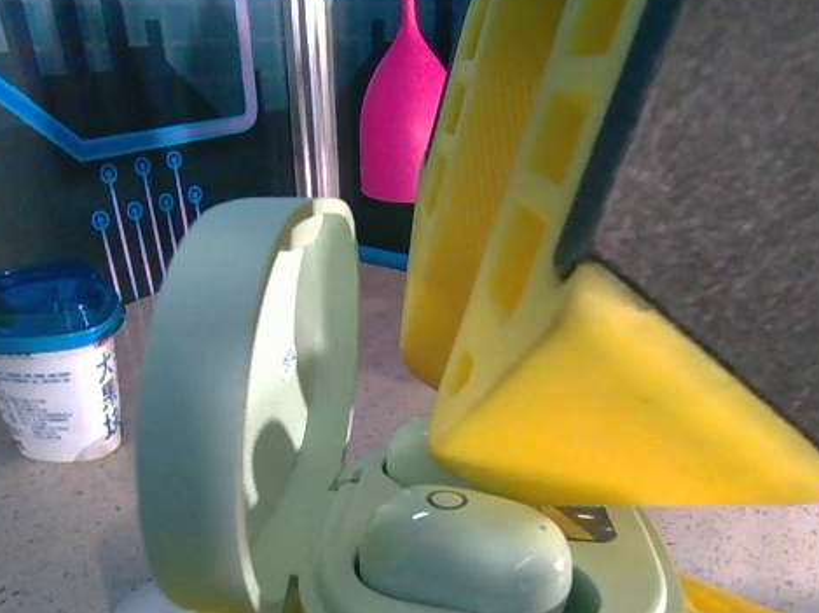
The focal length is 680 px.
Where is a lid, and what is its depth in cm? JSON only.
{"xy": [210, 505], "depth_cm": 4.9}
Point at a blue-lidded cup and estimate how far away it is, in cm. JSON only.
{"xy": [35, 325], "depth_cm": 38.8}
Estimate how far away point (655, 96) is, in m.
0.042
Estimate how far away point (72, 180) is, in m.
0.591
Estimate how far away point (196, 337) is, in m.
0.049
